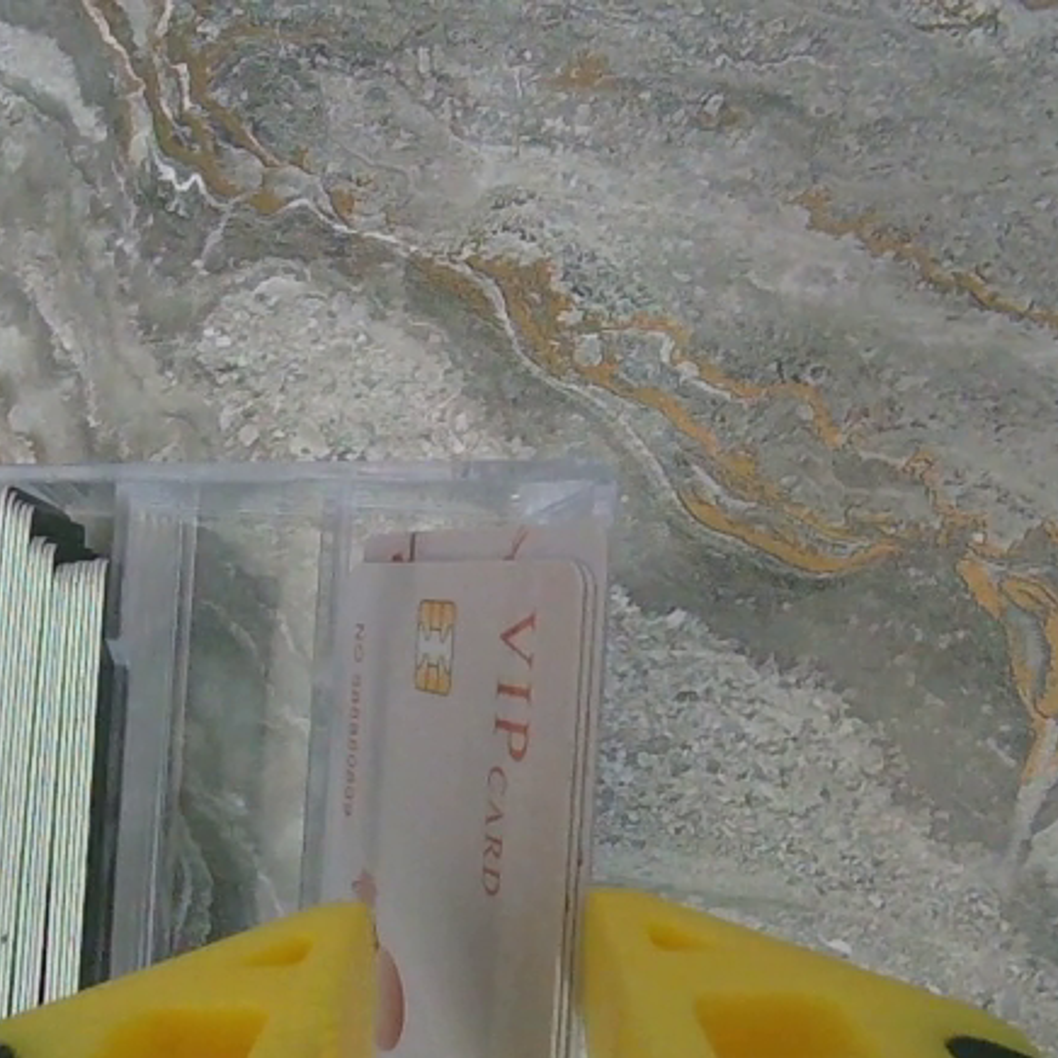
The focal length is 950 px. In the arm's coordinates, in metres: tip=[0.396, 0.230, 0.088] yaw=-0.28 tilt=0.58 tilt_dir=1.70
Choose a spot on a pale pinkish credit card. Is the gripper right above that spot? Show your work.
Pale pinkish credit card: at (476, 777)
Where the gripper would land: (500, 916)
Offset right in the image ≈ -0.003 m
Offset up in the image ≈ 0.015 m
Image right, in the arm's axes = (cos(yaw), sin(yaw)) = (cos(-0.28), sin(-0.28)) = (0.961, -0.276)
Image up, in the arm's axes = (-sin(yaw), cos(yaw)) = (0.276, 0.961)
Move = offset right * image right + offset up * image up = -0.003 * (0.961, -0.276) + 0.015 * (0.276, 0.961) = (0.001, 0.015) m
Goal = tip + move = (0.396, 0.230) + (0.001, 0.015) = (0.397, 0.245) m
Length of the move = sqrt(0.001^2 + 0.015^2) = 0.015 m
Lined up (within 0.02 m)? 0.015 < 0.02, so yes
